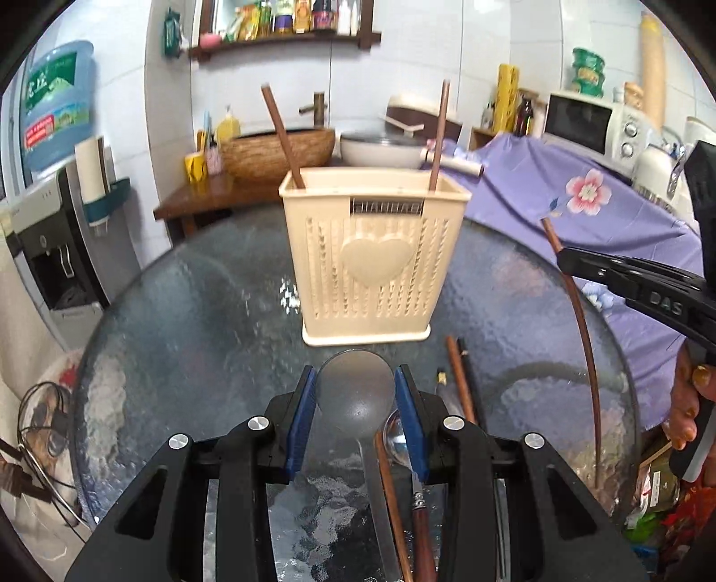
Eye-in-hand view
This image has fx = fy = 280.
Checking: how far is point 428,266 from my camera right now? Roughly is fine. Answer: About 224 mm.
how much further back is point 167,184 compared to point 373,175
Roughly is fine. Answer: About 473 mm.
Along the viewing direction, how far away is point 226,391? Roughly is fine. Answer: About 225 mm.
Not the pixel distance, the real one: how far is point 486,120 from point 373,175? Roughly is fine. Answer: About 1252 mm.
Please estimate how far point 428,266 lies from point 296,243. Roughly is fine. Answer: About 110 mm.
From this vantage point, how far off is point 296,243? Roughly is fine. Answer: About 198 mm.
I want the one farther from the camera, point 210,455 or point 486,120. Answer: Point 486,120.
